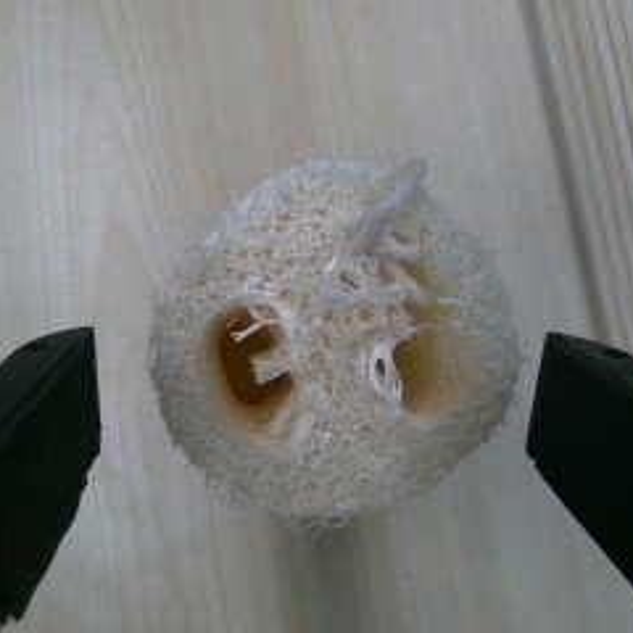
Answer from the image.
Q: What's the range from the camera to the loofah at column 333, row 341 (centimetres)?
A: 9.5
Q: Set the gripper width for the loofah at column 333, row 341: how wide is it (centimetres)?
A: 5.9
